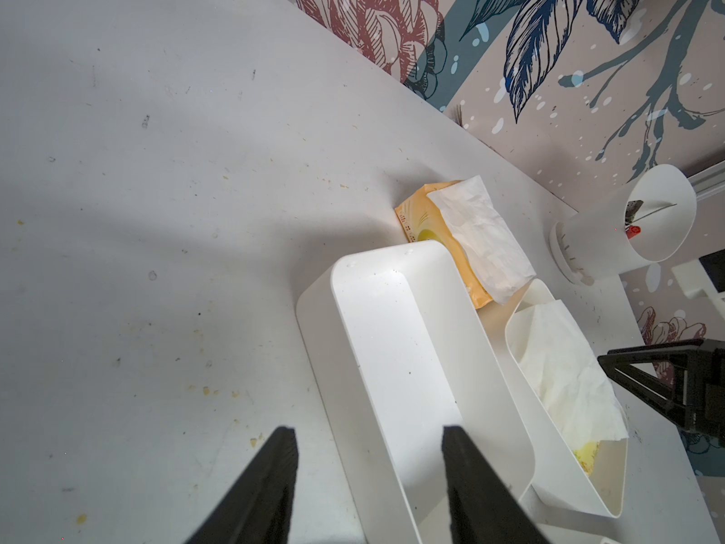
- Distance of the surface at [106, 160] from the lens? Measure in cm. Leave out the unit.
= 19.9
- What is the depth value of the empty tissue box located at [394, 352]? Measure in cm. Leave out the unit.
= 26.3
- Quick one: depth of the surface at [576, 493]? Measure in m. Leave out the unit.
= 0.256
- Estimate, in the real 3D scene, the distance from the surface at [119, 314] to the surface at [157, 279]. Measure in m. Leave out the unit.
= 0.026
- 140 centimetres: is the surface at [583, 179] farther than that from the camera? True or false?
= False.
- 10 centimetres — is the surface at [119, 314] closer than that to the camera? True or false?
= False.
